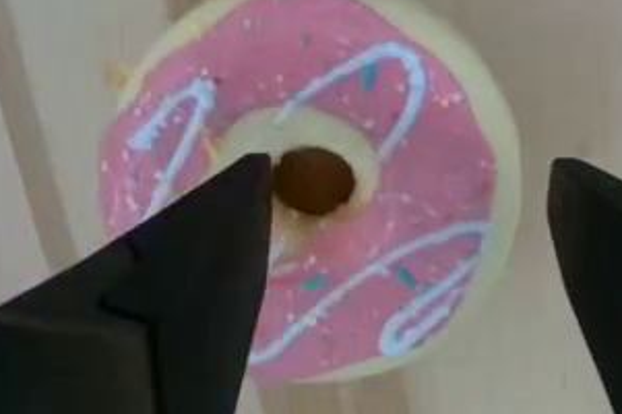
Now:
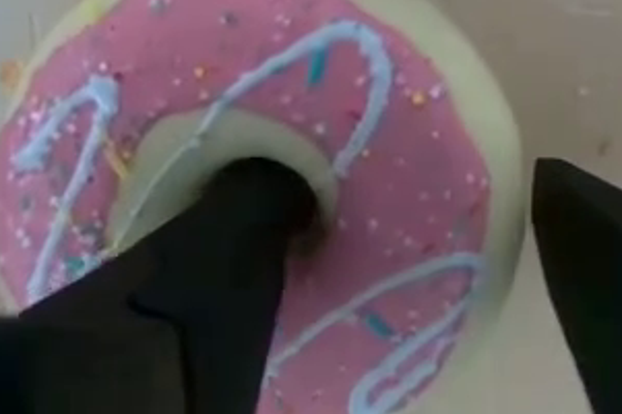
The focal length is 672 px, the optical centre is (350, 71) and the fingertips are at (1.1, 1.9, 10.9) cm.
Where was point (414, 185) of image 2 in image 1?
[439, 168]
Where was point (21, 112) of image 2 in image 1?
[136, 105]
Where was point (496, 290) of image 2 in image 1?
[500, 252]
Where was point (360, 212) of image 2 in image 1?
[396, 188]
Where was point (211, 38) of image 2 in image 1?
[290, 52]
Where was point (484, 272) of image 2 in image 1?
[490, 237]
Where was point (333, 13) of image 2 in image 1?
[383, 36]
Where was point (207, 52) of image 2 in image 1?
[286, 63]
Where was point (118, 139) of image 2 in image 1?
[213, 128]
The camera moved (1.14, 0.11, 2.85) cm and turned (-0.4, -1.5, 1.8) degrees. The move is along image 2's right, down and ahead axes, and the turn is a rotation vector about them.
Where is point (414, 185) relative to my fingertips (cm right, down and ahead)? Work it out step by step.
In image 1: (439, 168)
Lens distortion: small
With the camera's turn undone = (439, 168) rotated by (0.4, 1.5, -1.8) degrees = (460, 160)
Parallax in x = 460 - 414 = 46 px
Pixels from centre = 460 - 350 = 110 px
Depth = (focal length · move right - pixels from centre · move ahead) / parallax = (672 · 1.14 - 110 · 2.85) / 46 = (766.08 - 313.5) / 46 = 452.58 / 46 = 9.8 cm
Right of the camera = (x - centre x) · depth / focal length = (414 - 350) · 9.8 / 672 = 0.9 cm
Down from the camera = (y - centre y) · depth / focal length = (185 - 71) · 9.8 / 672 = 1.7 cm
From the fingertips = (right, down, depth) - fingertips = (0.9, 1.7, 9.8) - (1.1, 1.9, 10.9) = (-0.2, -0.2, -1.1) cm
Would closing now pinch that exact spot? yes
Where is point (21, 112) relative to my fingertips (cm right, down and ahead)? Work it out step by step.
In image 1: (136, 105)
Lens distortion: small
With the camera's turn undone = (136, 105) rotated by (0.4, 1.5, -1.8) degrees = (156, 106)
Parallax in x = 156 - 21 = 135 px
Pixels from centre = 156 - 350 = -194 px
Depth = (focal length · move right - pixels from centre · move ahead) / parallax = (672 · 1.14 - (-194) · 2.85) / 135 = (766.08 - (-552.9)) / 135 = 1318.98 / 135 = 9.8 cm
Right of the camera = (x - centre x) · depth / focal length = (21 - 350) · 9.8 / 672 = -4.8 cm
Down from the camera = (y - centre y) · depth / focal length = (112 - 71) · 9.8 / 672 = 0.6 cm
From the fingertips = (right, down, depth) - fingertips = (-4.8, 0.6, 9.8) - (1.1, 1.9, 10.9) = (-5.9, -1.3, -1.1) cm
Would closing now pinch that exact spot? no
